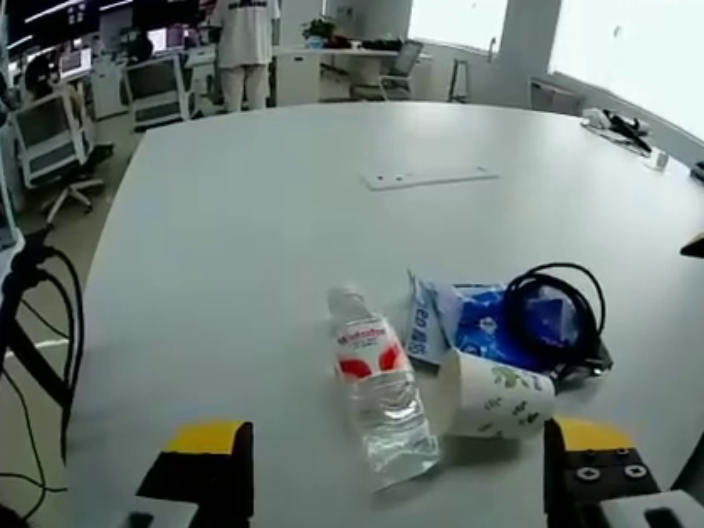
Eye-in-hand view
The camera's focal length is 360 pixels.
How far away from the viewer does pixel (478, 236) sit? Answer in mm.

Its depth is about 477 mm.

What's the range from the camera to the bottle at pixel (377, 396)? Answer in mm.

It's about 230 mm away.

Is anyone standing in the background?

Yes, near the top left.

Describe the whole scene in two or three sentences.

A large white table in an office holds a clear plastic bottle, a paper cup on its side, a blue and white package and a coiled black cable. Two black gripper parts with yellow tops show at the bottom edge. Office chairs, desks, screens and a standing person are in the background.

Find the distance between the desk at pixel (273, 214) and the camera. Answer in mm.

498 mm from the camera.

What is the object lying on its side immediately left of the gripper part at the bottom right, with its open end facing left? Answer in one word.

Cup

